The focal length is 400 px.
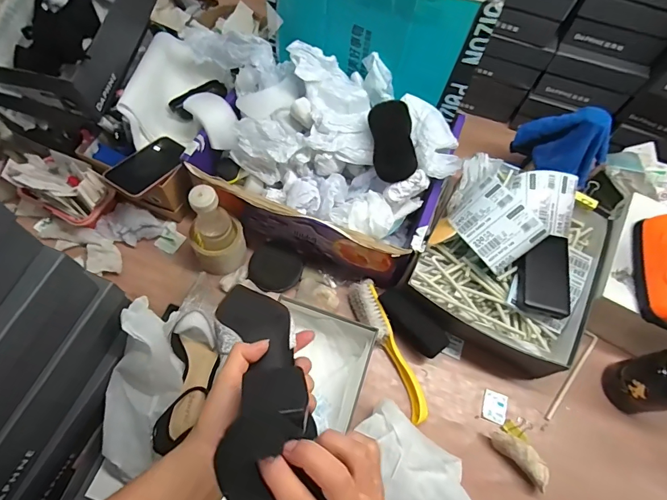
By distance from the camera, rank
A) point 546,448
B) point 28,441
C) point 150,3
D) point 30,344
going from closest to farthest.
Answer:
point 30,344 → point 28,441 → point 546,448 → point 150,3

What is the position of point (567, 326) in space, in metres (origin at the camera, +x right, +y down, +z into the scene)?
(0.368, 0.122, 0.660)

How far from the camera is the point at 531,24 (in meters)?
0.727

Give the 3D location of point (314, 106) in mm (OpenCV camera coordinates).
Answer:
(-33, -237, 660)

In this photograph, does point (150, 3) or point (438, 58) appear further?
point (150, 3)

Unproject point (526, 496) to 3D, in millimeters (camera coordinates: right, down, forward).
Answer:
(278, 359, 601)

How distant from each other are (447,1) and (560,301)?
46.8 centimetres

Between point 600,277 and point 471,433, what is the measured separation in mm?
317

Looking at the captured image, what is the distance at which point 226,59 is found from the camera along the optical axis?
715mm

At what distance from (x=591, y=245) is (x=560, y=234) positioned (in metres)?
0.127

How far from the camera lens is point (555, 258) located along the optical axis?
2.224 ft

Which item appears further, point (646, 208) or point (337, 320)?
point (646, 208)

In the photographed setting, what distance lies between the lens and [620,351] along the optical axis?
674 mm

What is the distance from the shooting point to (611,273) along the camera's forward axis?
0.644 m

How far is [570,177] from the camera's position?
2.188ft

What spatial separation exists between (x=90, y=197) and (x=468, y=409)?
0.722 metres

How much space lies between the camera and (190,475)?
1.015ft

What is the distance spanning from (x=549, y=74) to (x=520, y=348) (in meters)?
0.532

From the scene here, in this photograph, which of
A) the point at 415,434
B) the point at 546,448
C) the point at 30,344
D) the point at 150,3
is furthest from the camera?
the point at 150,3

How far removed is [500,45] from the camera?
30.69 inches

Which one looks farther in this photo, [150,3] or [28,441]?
[150,3]

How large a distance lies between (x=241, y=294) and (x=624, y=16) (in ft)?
2.549

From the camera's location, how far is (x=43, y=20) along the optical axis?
23.81 inches
